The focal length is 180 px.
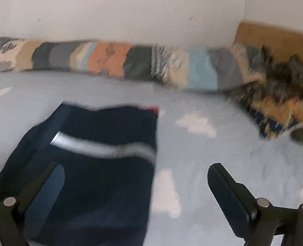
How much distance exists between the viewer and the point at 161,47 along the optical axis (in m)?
0.792

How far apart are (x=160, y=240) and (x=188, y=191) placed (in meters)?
0.110

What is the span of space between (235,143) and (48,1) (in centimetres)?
147.0

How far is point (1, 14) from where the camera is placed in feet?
2.947

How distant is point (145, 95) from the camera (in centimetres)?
67.3

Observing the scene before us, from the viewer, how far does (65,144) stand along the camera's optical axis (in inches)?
12.07

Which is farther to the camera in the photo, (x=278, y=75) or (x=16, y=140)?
(x=278, y=75)

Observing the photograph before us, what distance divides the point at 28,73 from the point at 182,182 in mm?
850

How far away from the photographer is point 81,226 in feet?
0.609

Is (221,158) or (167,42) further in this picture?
(167,42)

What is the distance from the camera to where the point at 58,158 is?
27.8 cm

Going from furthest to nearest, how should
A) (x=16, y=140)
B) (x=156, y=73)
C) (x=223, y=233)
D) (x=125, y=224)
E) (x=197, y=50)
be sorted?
(x=197, y=50), (x=156, y=73), (x=16, y=140), (x=223, y=233), (x=125, y=224)

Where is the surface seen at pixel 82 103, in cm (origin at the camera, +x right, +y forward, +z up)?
(-22.2, 54.5, 6.1)

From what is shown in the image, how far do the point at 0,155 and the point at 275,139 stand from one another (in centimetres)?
78.0

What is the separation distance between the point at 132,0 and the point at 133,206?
1273mm

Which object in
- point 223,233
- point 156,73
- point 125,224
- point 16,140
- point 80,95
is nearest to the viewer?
point 125,224

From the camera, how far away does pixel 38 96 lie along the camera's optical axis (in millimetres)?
541

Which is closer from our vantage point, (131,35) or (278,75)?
(278,75)

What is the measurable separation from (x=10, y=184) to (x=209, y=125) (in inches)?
20.53

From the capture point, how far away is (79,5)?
1014 millimetres

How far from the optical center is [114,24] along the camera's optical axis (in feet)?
3.692

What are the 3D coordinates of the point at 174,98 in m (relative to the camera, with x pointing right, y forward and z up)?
(0.088, 0.679, 0.095)

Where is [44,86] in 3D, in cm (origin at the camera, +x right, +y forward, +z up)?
(-43.0, 62.0, 14.5)
